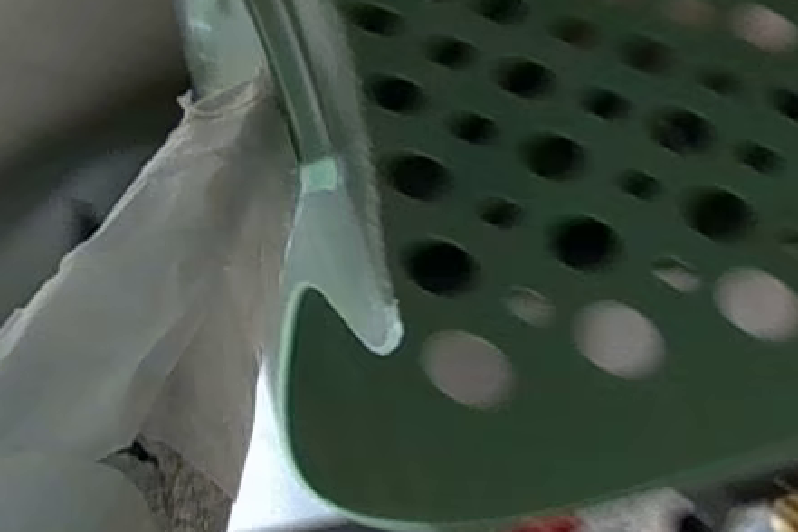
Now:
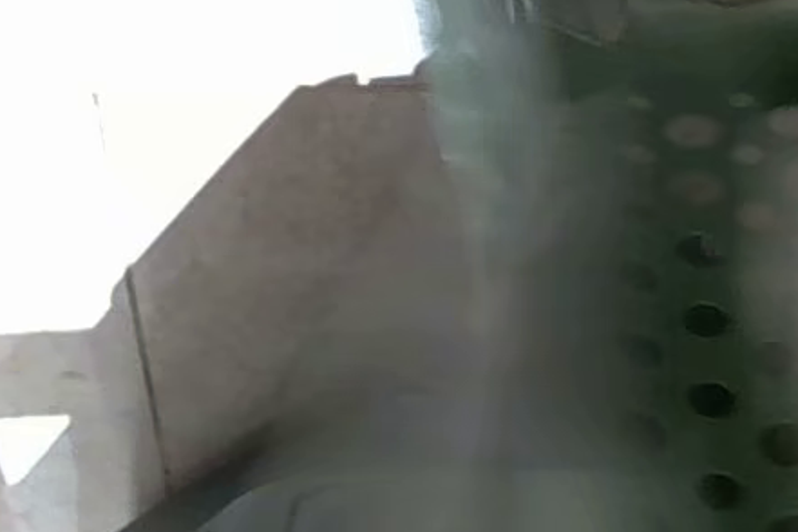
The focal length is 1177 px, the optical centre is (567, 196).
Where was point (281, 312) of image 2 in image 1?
[58, 8]
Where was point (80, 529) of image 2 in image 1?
out of view
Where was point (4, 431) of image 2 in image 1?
out of view
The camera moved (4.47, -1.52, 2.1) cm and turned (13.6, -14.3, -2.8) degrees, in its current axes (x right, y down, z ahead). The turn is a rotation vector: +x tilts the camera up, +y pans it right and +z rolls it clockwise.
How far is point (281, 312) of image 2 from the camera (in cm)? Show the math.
Same point in image 1: (58, 8)
Lens distortion: small
Corrected for the turn = (58, 8) rotated by (-13.6, 14.3, 2.8) degrees = (385, 278)
Shift in x = 385 - 281 = 104 px
Pixels from centre = 385 - 567 = -182 px
Depth = (focal length × move right - pixels from centre × move ahead) / shift = (1177 × 4.47 - (-182) × 2.1) / 104 = (5261.19 - (-382.2)) / 104 = 5643.39 / 104 = 54.3 cm
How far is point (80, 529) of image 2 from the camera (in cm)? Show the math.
Same point in image 1: out of view, so can't triangulate
Depth ≈ 59.5 cm
